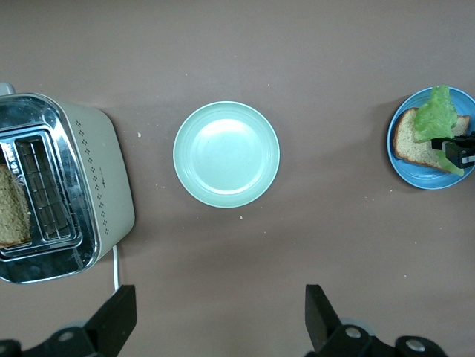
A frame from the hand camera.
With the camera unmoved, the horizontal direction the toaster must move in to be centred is right.
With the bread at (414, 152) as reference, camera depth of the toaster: closer.
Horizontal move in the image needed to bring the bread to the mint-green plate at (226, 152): left.
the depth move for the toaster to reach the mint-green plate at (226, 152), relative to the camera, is farther
